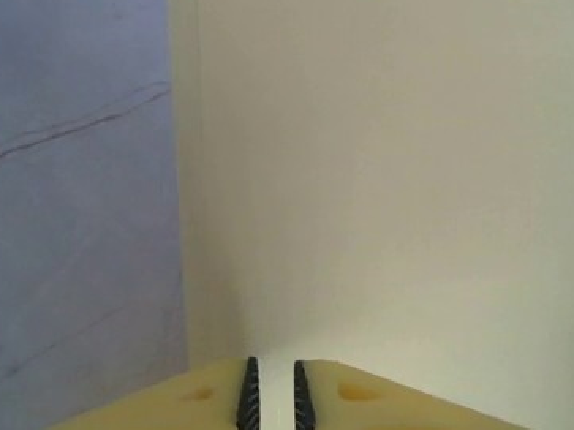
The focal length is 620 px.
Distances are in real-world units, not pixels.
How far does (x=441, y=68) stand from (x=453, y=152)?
0.016 meters

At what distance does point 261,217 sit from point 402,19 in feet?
0.128

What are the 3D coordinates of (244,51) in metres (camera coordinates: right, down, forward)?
(-0.006, -0.023, 0.087)

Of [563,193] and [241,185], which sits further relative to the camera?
[563,193]

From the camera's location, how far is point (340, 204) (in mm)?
103

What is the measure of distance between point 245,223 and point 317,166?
1.5 centimetres

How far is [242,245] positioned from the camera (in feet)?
0.316

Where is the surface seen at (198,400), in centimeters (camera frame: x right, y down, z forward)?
(-1.1, 2.3, 7.8)

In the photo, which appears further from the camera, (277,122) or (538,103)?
(538,103)

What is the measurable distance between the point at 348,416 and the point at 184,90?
0.153ft

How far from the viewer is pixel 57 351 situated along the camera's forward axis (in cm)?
8.7

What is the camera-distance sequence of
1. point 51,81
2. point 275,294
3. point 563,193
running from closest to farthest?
point 51,81 → point 275,294 → point 563,193

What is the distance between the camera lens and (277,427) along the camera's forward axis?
0.111 meters

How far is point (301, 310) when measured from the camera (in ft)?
0.348

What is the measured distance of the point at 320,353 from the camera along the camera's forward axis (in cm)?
11.1

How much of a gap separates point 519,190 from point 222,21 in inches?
2.81

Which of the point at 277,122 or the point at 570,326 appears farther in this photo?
the point at 570,326

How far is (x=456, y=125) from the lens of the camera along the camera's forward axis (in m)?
0.110

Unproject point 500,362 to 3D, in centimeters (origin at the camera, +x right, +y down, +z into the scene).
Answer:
(4.6, 3.1, 13.7)

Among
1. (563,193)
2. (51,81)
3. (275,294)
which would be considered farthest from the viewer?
(563,193)

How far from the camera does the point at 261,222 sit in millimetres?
97

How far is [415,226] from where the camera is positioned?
0.113 metres
